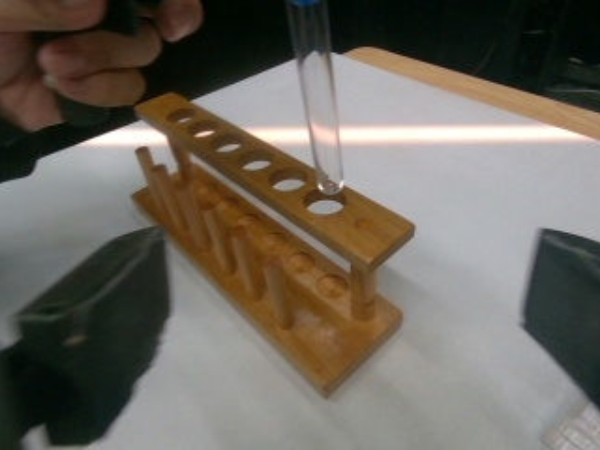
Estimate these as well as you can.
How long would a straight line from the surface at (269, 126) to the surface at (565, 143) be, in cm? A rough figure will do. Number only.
30

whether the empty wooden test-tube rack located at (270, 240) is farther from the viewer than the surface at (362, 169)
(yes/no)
No.

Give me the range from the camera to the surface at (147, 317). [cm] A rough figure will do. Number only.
8

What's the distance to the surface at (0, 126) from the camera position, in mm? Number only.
206

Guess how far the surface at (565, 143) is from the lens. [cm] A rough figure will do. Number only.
39

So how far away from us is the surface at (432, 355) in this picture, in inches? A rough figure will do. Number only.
9

